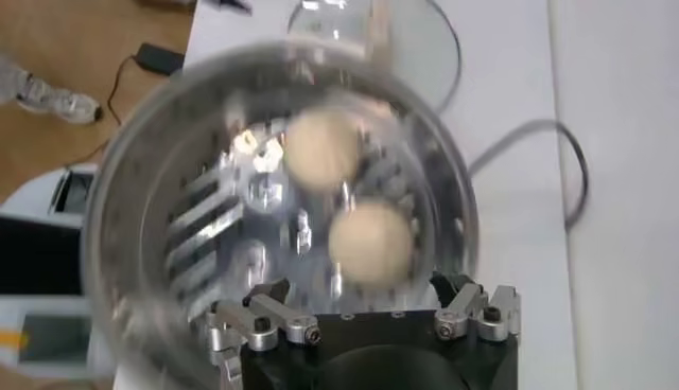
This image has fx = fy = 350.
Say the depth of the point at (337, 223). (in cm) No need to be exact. Around 32 centimetres.
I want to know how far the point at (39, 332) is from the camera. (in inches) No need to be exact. 34 inches or so.
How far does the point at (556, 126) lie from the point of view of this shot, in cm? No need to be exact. The point at (556, 126) sits about 54 centimetres away.
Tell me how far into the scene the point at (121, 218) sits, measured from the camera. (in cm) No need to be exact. I'd estimate 29 centimetres.
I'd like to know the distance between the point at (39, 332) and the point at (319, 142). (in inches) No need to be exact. approx 39 inches
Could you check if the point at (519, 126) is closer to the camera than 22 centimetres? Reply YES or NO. NO.
